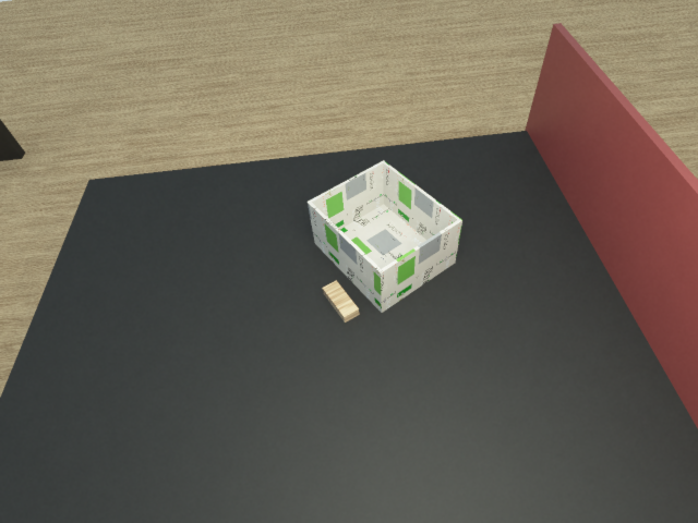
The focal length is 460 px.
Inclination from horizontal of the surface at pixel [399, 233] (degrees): 0
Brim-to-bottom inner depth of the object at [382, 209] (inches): 6
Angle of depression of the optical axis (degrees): 51
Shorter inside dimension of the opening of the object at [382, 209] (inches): 9
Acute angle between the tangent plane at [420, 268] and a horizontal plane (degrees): 90
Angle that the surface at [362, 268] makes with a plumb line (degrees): 0
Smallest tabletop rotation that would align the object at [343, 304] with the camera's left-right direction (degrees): 58
